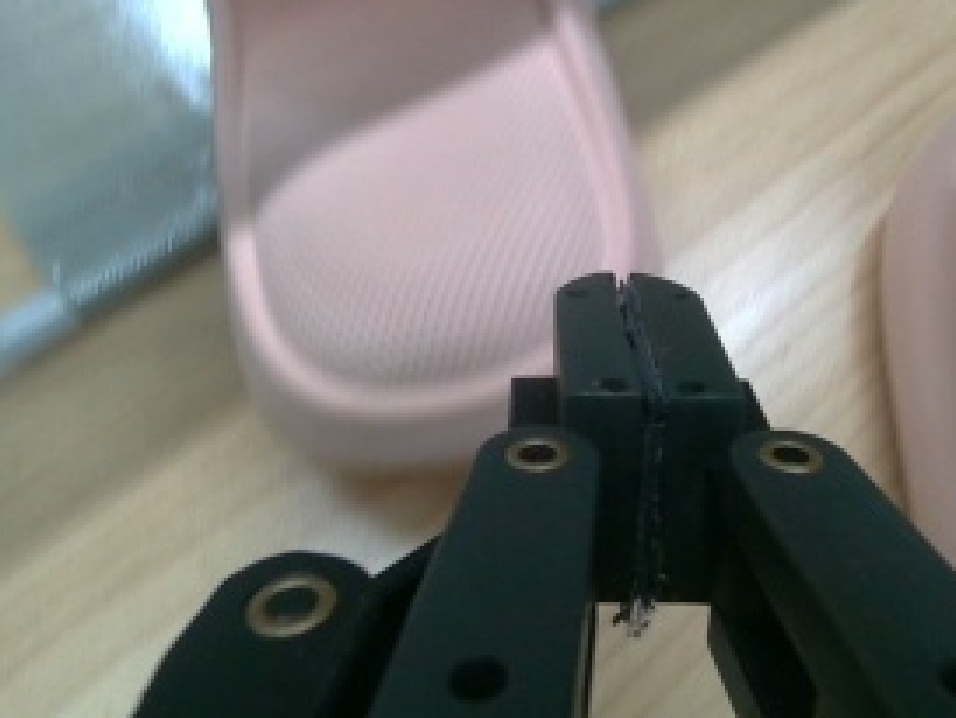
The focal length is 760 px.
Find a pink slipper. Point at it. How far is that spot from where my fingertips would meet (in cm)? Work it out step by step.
Where the fingertips would meet: at (604, 317), depth ≈ 10.8 cm
Pink slipper: at (425, 159), depth ≈ 16.1 cm
Ahead = object depth - fingertip depth = 16.1 - 10.8 = 5.3 cm
Right of the fingertips ≈ -3.5 cm
Down from the fingertips ≈ -3.6 cm
Straight-line distance = √(ahead² + right² + down²) = √(5.3² + (-3.5)² + (-3.6)²) = 7.3 cm
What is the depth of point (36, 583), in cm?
15.7
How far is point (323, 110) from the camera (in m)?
0.168
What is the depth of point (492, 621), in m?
0.055
